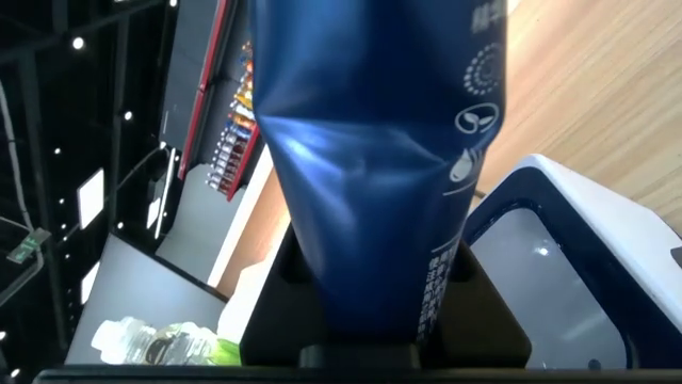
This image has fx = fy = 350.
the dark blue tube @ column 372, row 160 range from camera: 5.1 centimetres
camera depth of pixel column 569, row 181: 12.3 centimetres
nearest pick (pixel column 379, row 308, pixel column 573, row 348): pixel column 379, row 308
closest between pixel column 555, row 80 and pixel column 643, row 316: pixel column 643, row 316
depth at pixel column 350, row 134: 5.0 centimetres
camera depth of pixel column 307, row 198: 5.6 centimetres
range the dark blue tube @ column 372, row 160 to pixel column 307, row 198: 1.3 centimetres
